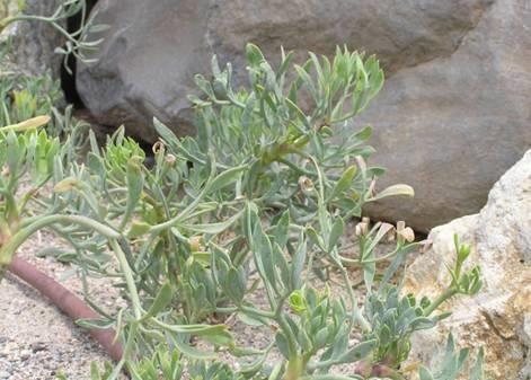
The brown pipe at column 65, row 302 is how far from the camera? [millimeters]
~1123 mm.
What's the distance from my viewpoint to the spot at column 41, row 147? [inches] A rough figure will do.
~34 in.
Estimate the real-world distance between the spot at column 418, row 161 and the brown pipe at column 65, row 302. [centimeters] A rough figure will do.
~38 cm.
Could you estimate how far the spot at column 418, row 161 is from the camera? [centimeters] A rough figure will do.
~132 cm.
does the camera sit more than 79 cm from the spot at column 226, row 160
Yes.
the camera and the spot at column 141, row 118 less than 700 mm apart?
No.
